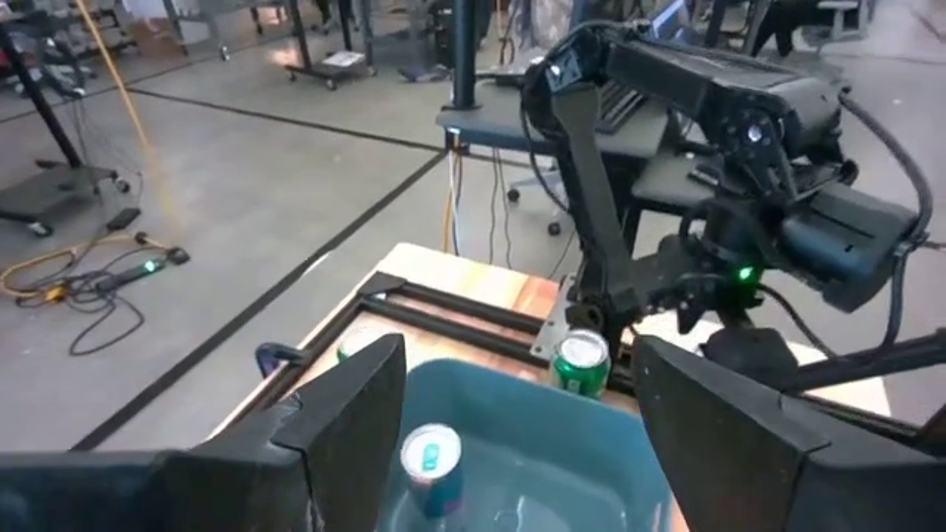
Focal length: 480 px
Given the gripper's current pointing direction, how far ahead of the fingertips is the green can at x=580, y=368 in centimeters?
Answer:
~34.8 centimetres
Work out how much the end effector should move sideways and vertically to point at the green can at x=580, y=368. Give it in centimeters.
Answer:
9.8 centimetres right; 21.7 centimetres down
